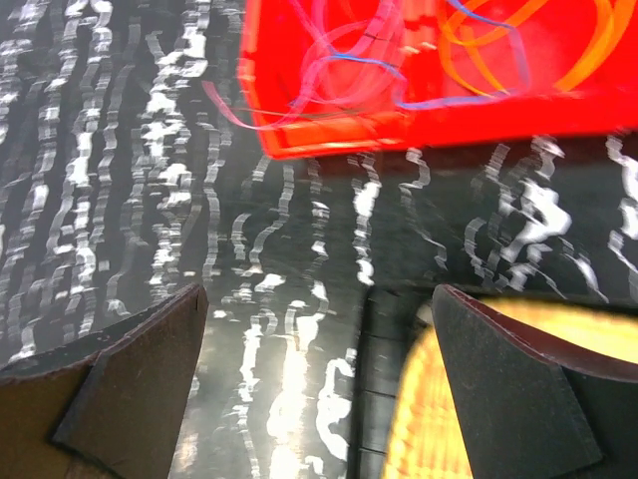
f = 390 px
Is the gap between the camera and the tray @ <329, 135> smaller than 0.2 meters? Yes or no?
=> no
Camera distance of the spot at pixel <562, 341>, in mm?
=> 91 millimeters
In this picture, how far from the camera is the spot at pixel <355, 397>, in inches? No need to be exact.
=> 11 inches
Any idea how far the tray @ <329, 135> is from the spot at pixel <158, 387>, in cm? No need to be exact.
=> 22 centimeters
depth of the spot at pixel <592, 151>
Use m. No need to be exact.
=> 0.26 meters
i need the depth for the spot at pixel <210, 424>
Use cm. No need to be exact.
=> 31 centimeters
